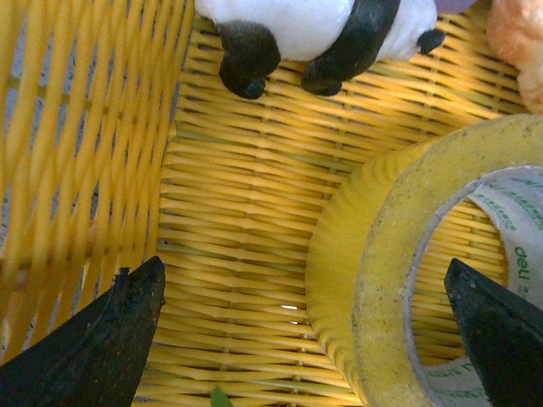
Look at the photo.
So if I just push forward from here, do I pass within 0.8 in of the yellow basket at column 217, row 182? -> no
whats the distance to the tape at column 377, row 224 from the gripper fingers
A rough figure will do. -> 3 cm
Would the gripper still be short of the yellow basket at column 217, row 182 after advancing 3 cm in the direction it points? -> yes
